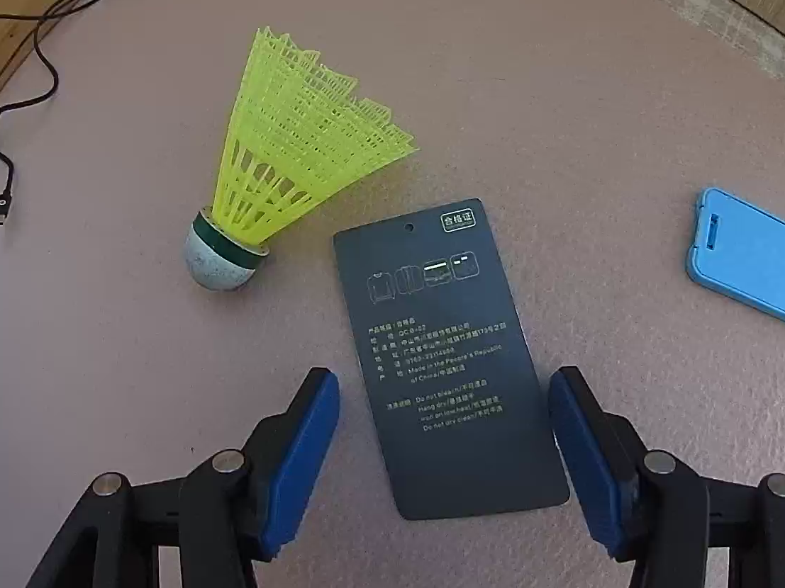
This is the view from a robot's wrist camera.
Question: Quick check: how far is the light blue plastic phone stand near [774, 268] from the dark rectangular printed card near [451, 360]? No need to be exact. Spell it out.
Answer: Five inches

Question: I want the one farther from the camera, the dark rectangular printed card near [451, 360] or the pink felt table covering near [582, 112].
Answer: The pink felt table covering

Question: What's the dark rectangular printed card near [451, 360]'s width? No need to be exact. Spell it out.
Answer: Two inches

